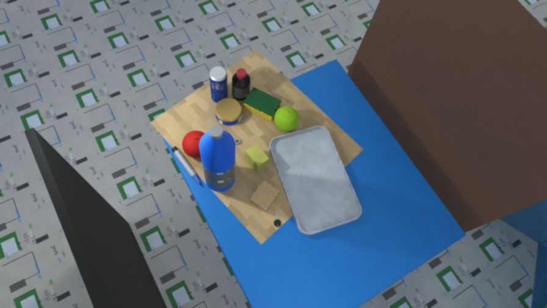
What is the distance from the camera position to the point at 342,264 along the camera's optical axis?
112.4 cm

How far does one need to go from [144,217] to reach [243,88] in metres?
0.848

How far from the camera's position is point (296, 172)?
1218mm

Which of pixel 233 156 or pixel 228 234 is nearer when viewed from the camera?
pixel 233 156

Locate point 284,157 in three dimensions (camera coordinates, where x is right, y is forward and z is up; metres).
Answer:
(0.035, 1.233, -0.012)

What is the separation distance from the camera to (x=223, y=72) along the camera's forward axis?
1.181 m

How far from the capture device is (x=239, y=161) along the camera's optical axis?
1219mm

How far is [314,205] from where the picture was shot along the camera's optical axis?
118.1 cm

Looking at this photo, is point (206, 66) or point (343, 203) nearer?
point (343, 203)

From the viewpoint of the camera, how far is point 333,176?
122.4cm

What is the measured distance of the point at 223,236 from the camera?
112.5cm

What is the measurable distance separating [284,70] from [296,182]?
3.485 ft

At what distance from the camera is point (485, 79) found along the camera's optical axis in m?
1.024

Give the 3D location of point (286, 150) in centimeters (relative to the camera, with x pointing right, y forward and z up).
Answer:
(3.9, 124.4, 1.0)

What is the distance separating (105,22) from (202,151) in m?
1.556

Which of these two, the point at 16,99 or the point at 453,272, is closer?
the point at 453,272

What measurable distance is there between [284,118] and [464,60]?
51.3cm
